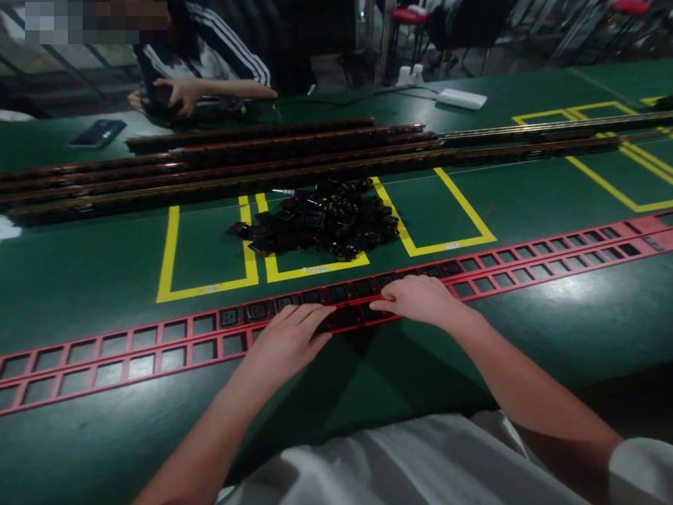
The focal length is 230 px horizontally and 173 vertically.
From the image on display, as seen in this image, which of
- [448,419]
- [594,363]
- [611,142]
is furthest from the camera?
[611,142]

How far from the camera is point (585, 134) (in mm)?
571

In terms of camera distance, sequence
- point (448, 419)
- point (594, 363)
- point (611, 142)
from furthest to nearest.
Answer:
1. point (611, 142)
2. point (594, 363)
3. point (448, 419)

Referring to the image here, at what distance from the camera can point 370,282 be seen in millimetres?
395

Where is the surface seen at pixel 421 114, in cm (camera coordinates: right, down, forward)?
(26.7, -57.0, 70.3)

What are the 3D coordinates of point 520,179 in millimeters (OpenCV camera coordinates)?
(461, -243, 537)

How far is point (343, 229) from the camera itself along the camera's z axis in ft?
1.533

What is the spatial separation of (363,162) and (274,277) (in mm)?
414

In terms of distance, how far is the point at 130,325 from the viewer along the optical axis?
1.436 ft

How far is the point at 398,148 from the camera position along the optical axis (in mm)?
589

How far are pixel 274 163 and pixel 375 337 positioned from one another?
0.566 meters

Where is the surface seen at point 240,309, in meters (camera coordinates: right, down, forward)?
(-0.150, 0.122, 0.394)

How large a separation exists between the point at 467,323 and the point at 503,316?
0.166m

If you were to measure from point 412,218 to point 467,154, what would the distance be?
11.64 inches

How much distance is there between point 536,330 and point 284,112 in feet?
3.133

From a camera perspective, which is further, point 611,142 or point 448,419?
point 611,142

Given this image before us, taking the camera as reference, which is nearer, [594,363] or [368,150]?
[594,363]

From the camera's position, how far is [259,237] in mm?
472

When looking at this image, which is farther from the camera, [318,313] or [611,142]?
[611,142]

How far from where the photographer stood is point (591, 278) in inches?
15.10

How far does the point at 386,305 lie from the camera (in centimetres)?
34.3

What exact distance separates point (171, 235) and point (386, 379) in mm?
549

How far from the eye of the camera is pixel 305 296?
0.393 m
